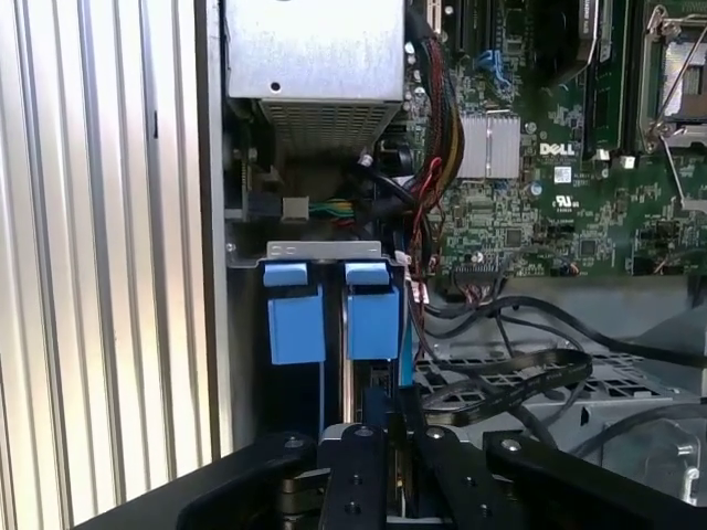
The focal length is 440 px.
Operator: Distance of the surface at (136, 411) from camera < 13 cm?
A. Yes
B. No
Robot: B.
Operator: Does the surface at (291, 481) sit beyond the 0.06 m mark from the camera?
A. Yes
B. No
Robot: A.
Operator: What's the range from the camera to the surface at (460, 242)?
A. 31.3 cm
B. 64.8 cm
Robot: A.
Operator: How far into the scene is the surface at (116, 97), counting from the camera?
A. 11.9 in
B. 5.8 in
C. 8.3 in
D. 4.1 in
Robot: A.
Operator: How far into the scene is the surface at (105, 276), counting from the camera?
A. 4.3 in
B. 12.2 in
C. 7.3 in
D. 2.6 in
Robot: B.
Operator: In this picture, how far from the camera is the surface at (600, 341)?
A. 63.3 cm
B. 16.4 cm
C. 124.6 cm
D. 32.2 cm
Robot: D.
